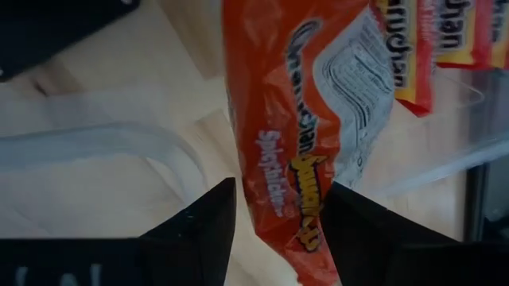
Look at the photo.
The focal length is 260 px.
how much do i slide the jaws over and up or down so they're lined up on the orange Maruchan packet located at (464, 14)
Report lengths in cm. Digits only. Use signs: + is right and up. -> [12.7, 7.9]
Is the orange-red packet located at (409, 14) left or right of the robot hand? -> right
To aim the TCP right at the orange-red packet located at (409, 14), is that up or down in the image? -> up
What is the forward (approach-axis) distance from the jaw tips to the orange Maruchan packet located at (464, 14)? Report lengths in cm. Digits only. -> 9.2
